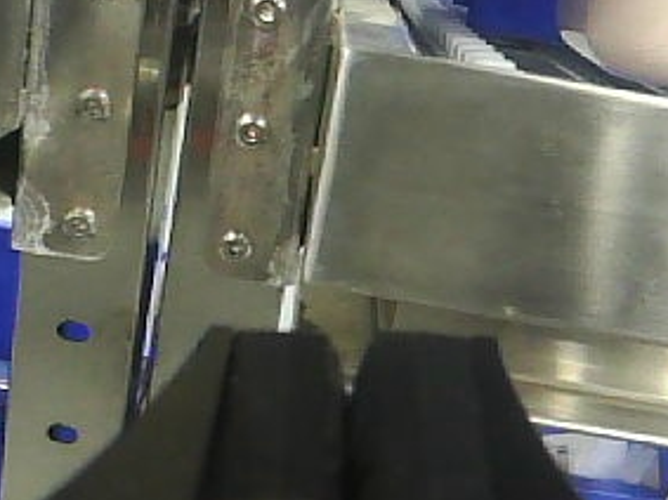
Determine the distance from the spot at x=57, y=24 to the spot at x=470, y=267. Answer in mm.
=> 186 millimeters.
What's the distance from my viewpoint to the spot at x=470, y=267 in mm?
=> 319 millimeters.
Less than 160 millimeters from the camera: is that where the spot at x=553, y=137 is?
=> No.
